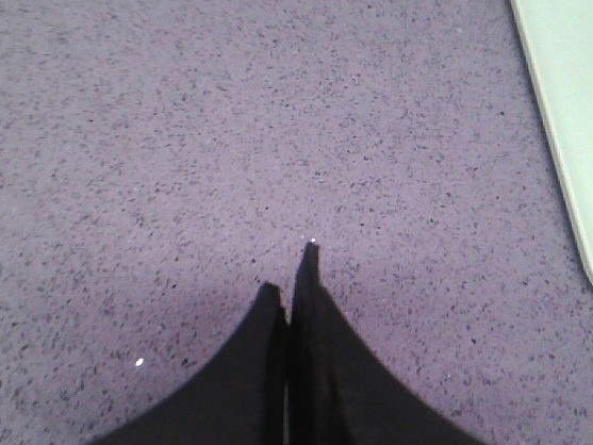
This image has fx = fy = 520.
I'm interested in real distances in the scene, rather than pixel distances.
Between pixel column 237, row 413 and pixel column 263, row 356, the distance is 18 millimeters.
In this image, the depth of pixel column 237, row 413 is roughly 70 millimeters.
Of the two, pixel column 268, row 138 and pixel column 263, row 356, the one nearest the camera is pixel column 263, row 356.
The z-distance from the camera to pixel column 295, row 251 is 287 millimeters.
The distance from pixel column 295, row 251 to pixel column 268, row 138 is 74 millimeters.
Measured from the camera, pixel column 169, row 228 is 287 millimeters away.
